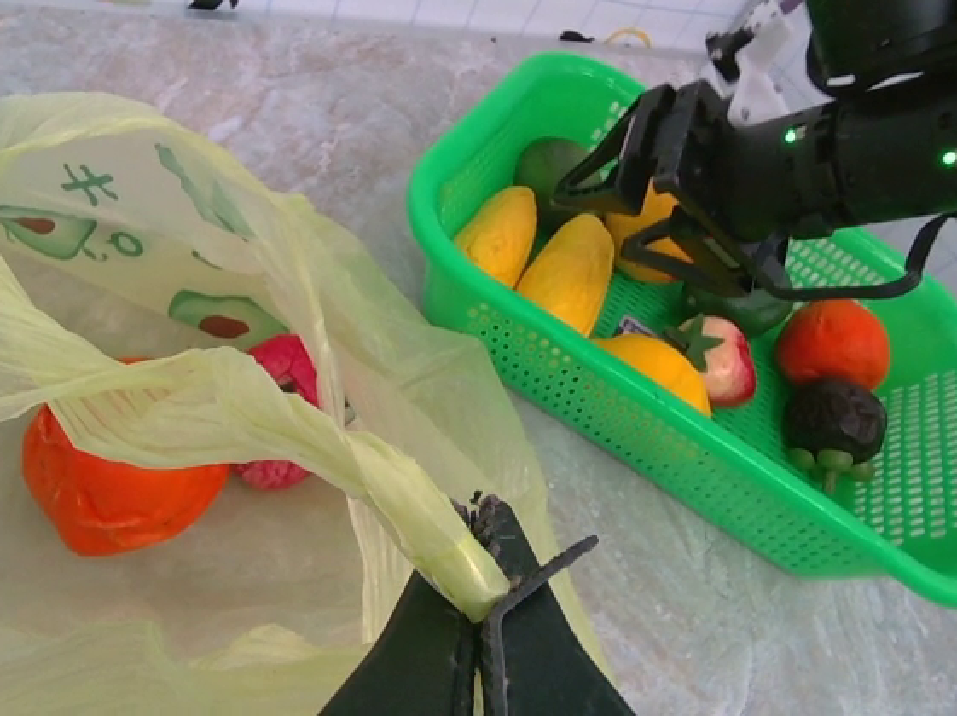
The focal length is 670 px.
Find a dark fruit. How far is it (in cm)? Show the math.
Location: (833, 421)
Edge pixels: (835, 379), (835, 483)
Span in pixels = 483 - 379 = 104 px
Real span ~ 6.8 cm
Depth = focal length * real span / span in pixels = 670 * 6.8 / 104 = 43.8 cm
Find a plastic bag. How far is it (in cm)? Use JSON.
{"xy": [249, 614], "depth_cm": 28.5}
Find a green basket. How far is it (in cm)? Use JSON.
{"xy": [932, 520], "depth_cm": 36.6}
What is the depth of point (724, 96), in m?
0.356
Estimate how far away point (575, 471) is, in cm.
39.3
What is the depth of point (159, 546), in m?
0.289
